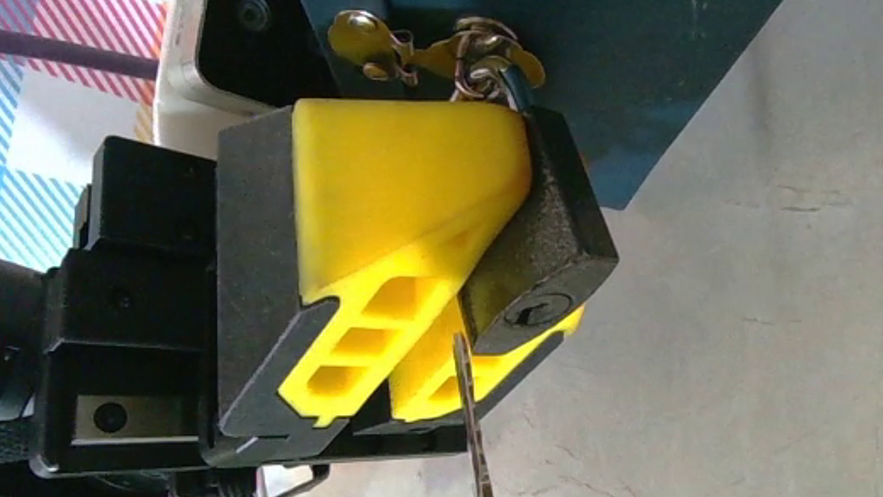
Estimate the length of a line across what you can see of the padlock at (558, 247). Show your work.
True span ≈ 1.8 cm
Edge pixels: (504, 229), (614, 267)
Span in pixels = √((614 − 504)² + (267 − 229)²) = 116 px
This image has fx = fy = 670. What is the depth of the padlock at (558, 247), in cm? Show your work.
Depth = focal length × true span ÷ span in pixels = 670 × 1.8 ÷ 116 = 10.4 cm
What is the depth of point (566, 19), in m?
0.105
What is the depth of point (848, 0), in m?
0.152
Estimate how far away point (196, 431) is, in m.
0.138
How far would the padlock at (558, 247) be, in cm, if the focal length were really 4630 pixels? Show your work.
Depth = focal length × true span ÷ span in pixels = 4630 × 1.8 ÷ 116 = 71.8 cm
